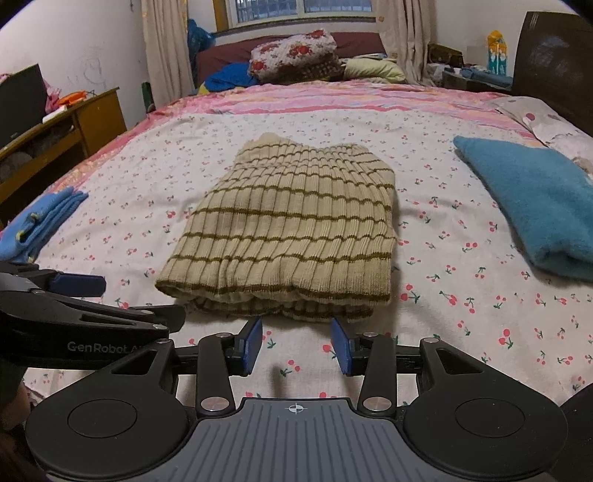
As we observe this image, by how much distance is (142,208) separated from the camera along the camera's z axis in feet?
1.229

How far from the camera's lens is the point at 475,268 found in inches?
9.17

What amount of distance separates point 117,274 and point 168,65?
2.479m

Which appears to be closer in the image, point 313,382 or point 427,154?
point 313,382

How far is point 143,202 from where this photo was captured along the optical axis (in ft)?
1.252

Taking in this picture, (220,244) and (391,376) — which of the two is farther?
(220,244)

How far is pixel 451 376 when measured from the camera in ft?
0.201

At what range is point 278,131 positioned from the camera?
572mm

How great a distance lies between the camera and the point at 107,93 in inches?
44.95

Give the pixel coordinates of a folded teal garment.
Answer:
(537, 208)

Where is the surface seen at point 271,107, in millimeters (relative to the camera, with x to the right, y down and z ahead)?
(-80, -458, 762)

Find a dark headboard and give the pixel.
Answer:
(556, 56)

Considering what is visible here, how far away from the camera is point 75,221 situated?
37.6 centimetres

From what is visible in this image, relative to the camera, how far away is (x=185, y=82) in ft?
6.456

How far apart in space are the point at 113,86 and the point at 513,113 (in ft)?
8.898

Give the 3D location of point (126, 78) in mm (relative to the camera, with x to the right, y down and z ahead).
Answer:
(-1539, -1605, 1756)

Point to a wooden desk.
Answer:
(74, 122)

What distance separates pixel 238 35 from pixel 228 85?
0.703 meters

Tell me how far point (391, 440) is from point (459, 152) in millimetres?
536

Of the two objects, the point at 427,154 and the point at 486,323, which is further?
the point at 427,154
